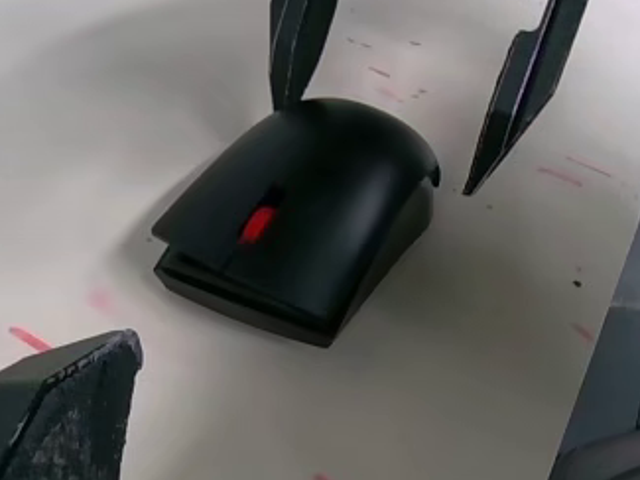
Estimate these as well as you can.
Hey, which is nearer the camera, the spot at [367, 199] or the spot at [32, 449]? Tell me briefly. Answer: The closer one is the spot at [32, 449].
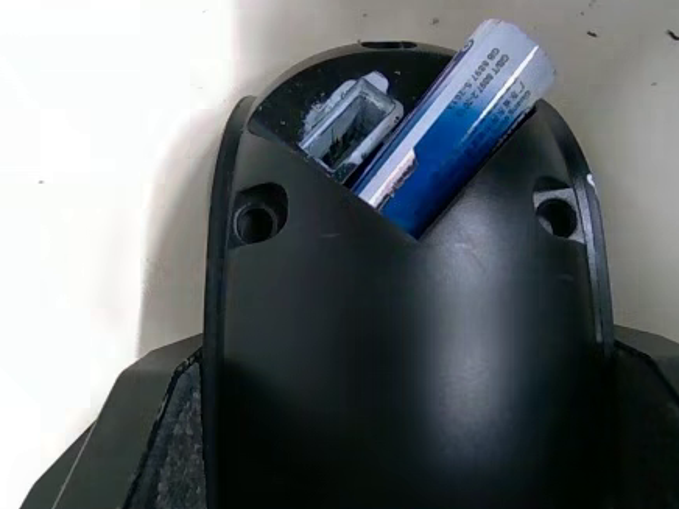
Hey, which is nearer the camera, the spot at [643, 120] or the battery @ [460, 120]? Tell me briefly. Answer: The closer one is the battery @ [460, 120].
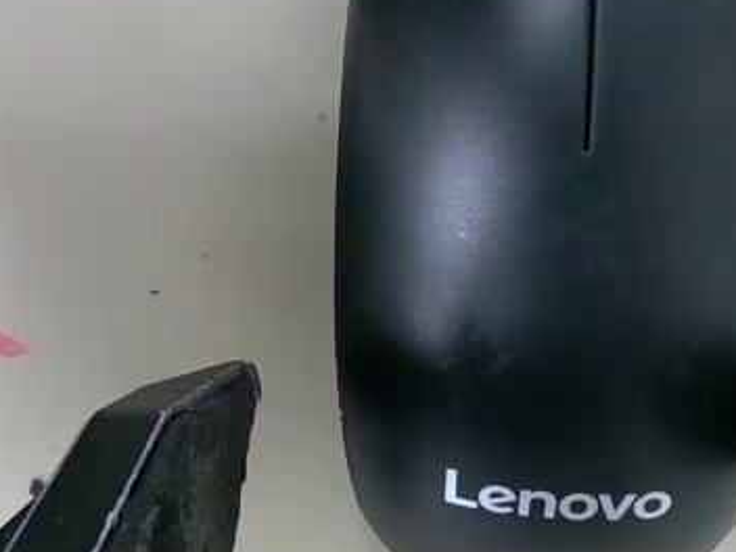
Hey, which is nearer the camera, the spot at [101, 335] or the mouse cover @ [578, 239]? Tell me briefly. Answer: The closer one is the mouse cover @ [578, 239].
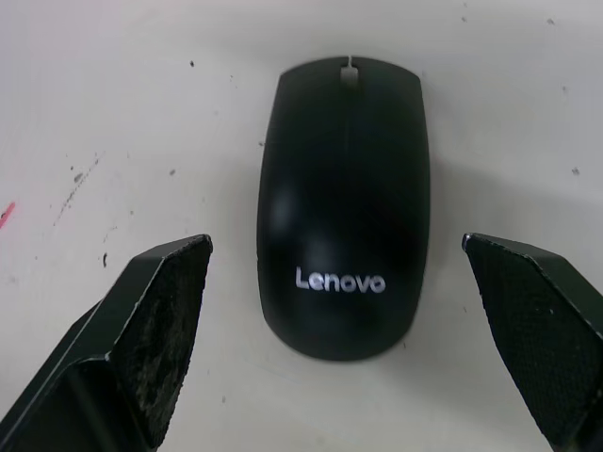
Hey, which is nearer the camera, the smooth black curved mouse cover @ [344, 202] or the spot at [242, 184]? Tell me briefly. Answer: The closer one is the smooth black curved mouse cover @ [344, 202].
